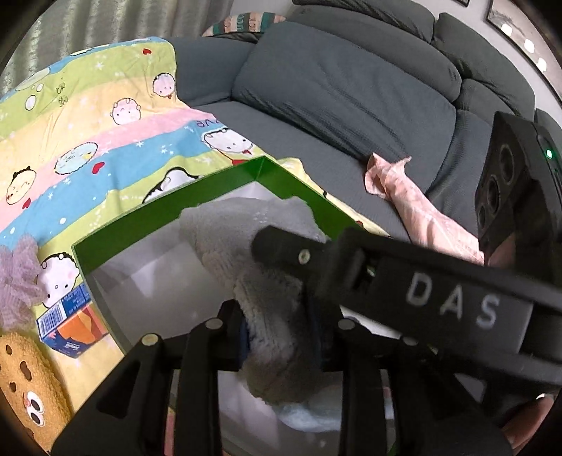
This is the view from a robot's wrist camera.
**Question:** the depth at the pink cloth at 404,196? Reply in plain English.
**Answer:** Estimated at 37.5cm.

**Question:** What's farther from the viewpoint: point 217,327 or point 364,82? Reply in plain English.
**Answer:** Point 364,82 is the more distant one.

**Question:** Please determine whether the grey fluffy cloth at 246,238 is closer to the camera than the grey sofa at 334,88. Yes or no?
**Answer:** Yes

